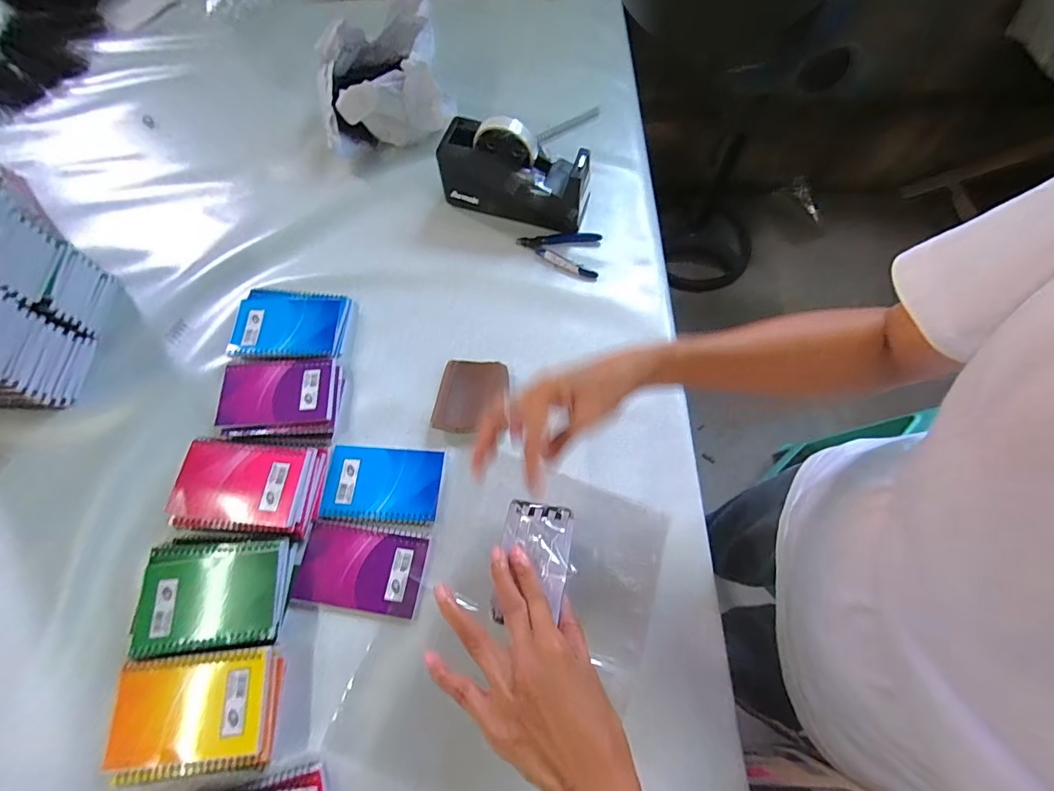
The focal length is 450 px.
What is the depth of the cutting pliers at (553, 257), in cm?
63.1
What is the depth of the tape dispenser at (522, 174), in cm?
61.9
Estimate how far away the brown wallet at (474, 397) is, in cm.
54.0
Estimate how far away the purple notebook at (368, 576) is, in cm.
48.0
